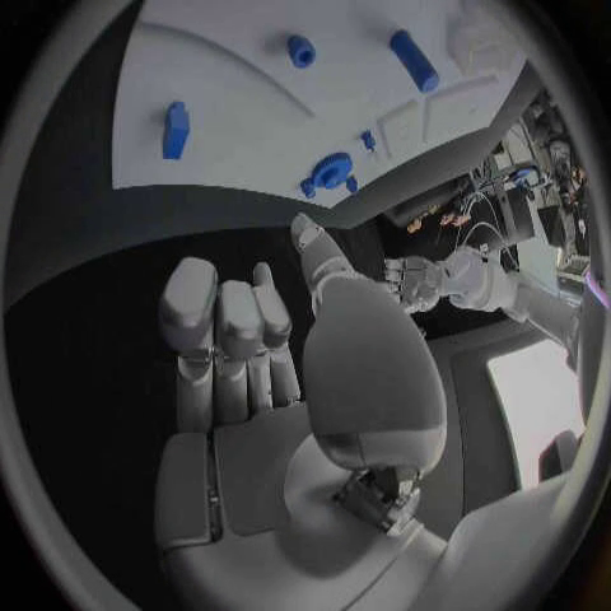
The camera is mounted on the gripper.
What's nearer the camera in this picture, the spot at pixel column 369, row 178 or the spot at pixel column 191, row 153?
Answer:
spot at pixel column 191, row 153
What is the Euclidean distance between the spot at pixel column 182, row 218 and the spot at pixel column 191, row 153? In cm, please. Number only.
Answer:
9.6
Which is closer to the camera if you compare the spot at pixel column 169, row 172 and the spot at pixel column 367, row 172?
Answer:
spot at pixel column 169, row 172
